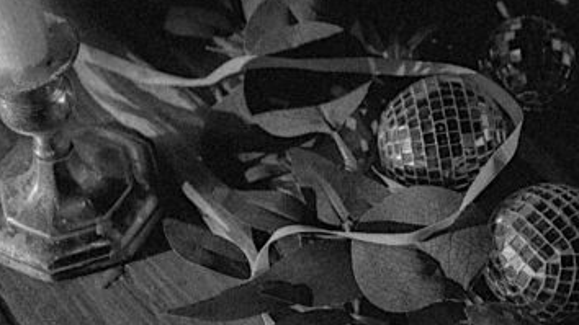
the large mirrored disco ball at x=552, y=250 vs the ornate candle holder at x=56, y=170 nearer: The large mirrored disco ball.
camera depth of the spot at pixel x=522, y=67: 50.5 cm.
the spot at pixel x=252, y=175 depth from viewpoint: 50.7 cm.
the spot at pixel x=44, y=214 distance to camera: 49.7 cm.
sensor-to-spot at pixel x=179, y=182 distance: 52.4 cm.
